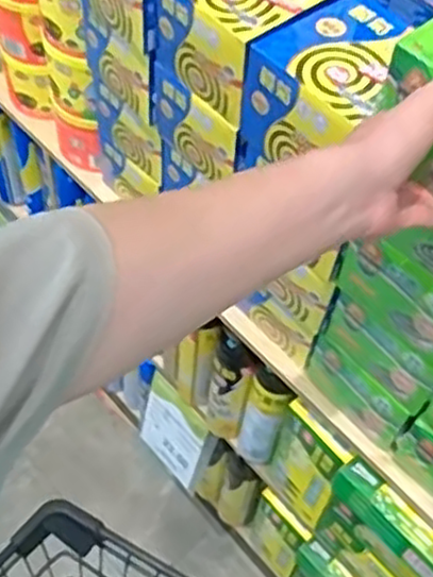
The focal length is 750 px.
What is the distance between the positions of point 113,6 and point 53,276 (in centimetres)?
55.0

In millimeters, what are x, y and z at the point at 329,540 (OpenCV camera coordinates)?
(170, 383, 1134)

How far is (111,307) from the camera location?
0.353 metres

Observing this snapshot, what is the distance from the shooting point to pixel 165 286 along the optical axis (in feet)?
1.241

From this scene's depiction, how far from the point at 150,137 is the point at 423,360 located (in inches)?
16.52

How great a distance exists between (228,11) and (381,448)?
519mm

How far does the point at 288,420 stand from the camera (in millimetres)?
1043

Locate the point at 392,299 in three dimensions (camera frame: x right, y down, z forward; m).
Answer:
(0.167, 0.011, 0.724)

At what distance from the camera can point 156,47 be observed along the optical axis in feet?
2.632

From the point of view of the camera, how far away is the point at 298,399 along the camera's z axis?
1006 mm

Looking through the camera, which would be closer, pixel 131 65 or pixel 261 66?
pixel 261 66

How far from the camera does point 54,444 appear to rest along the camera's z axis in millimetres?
1763

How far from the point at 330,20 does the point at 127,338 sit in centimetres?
43.3

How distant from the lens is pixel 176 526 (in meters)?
1.670

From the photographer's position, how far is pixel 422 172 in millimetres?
566

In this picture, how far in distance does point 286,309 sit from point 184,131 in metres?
0.240

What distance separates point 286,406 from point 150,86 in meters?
0.466

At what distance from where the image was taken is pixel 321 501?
1.067 m

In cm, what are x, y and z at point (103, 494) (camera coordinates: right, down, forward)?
(-25.3, 46.3, 166.6)
